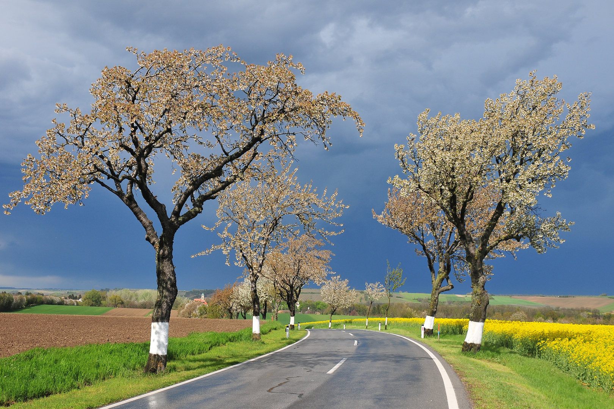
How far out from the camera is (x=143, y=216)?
13.2m

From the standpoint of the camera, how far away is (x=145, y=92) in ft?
42.2

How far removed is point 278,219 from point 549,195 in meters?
15.7

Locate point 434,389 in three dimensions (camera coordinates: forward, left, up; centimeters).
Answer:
(861, -309, -447)

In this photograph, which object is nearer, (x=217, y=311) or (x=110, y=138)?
(x=110, y=138)

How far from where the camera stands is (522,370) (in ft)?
43.8

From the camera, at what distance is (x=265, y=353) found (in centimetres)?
1750

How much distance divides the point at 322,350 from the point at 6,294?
87.4m

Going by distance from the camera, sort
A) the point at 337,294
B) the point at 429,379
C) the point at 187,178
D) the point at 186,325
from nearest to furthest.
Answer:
the point at 429,379 → the point at 187,178 → the point at 186,325 → the point at 337,294

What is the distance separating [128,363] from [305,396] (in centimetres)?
738

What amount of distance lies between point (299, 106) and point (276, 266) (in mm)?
35570

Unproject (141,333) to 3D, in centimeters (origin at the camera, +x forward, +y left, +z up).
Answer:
(2834, 1321, -1028)

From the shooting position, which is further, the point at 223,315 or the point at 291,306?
the point at 223,315

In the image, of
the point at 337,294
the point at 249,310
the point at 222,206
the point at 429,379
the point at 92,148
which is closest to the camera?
the point at 429,379

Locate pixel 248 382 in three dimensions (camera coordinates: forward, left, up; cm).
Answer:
(945, 157, -473)

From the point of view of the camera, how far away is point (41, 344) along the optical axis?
20641 millimetres

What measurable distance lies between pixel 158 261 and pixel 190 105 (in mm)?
5775

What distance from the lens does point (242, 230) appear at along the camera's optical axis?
2517cm

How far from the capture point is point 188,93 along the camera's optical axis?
13.4 meters

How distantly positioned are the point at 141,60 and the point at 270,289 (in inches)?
2223

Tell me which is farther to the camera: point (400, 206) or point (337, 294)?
point (337, 294)

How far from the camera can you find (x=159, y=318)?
12102mm

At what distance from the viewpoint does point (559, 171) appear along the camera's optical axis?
1648cm
